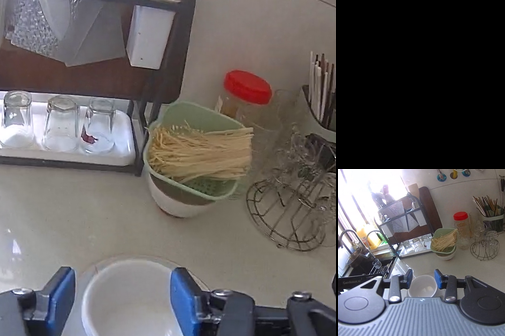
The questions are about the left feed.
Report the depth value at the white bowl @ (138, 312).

40.9 cm

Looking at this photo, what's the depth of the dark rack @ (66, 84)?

55.3 cm

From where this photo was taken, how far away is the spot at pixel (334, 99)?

64.2 cm

